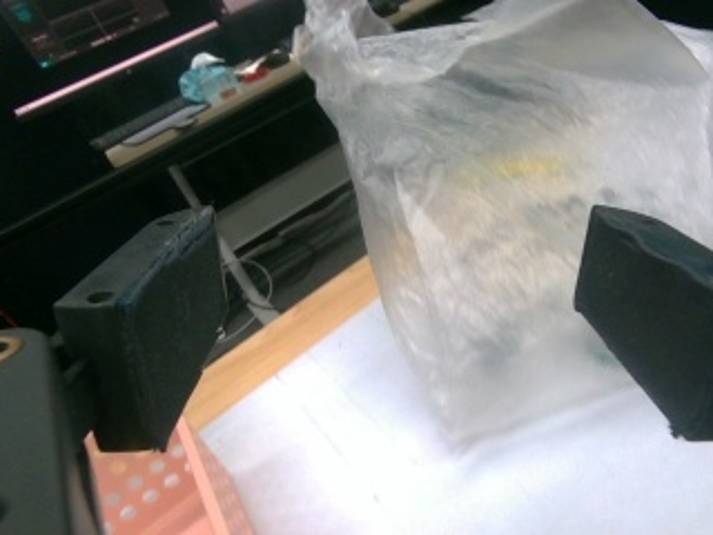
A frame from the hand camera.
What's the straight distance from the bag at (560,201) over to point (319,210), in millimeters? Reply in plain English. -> Straight line: 1839 millimeters.
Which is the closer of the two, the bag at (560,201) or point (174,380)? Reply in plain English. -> The nearer one is point (174,380).
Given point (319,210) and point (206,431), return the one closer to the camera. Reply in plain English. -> Going with point (206,431).
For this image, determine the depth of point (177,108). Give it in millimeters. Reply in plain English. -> Depth: 1274 millimeters.
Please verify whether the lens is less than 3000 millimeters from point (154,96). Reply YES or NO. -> YES
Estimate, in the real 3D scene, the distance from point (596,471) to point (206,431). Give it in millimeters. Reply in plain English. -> Estimated: 272 millimeters.
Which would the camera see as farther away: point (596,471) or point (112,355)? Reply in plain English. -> Point (596,471) is further.
